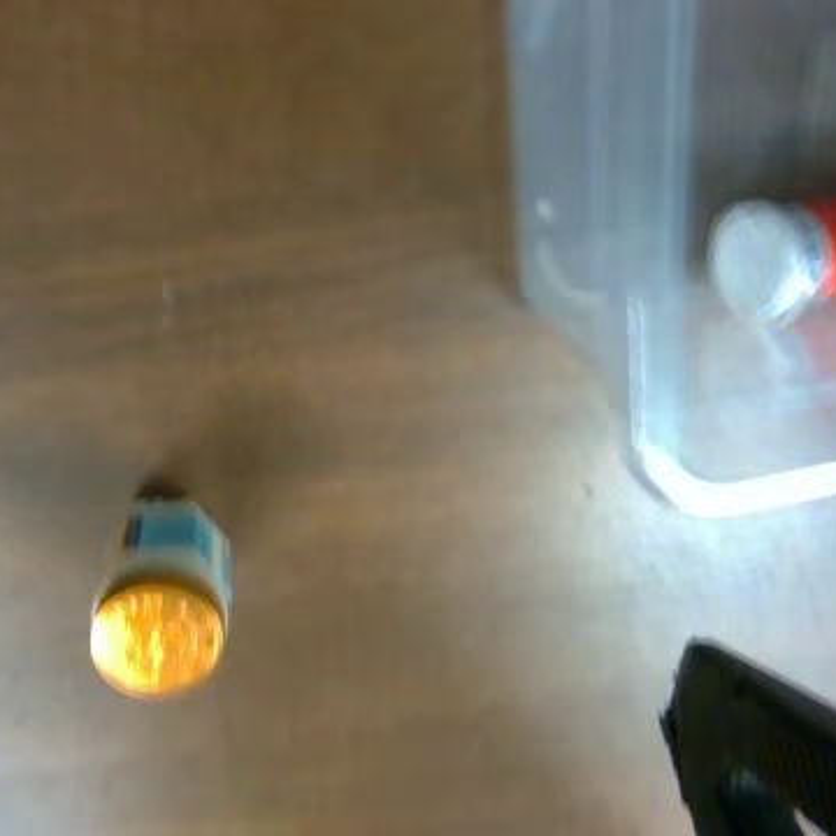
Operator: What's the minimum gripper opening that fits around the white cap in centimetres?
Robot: 3.1 centimeters
